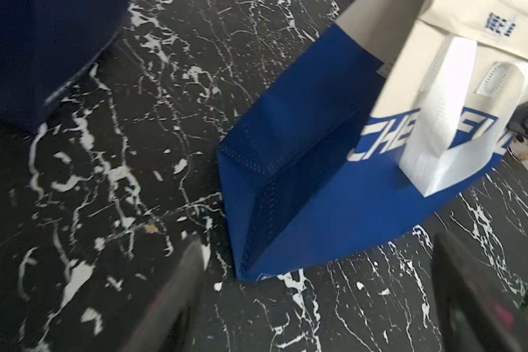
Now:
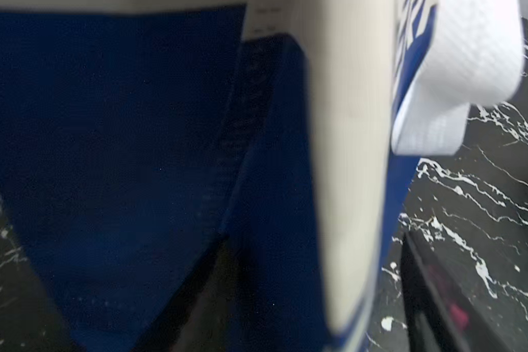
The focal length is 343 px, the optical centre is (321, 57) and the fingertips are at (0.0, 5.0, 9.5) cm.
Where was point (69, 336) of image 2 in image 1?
[215, 155]
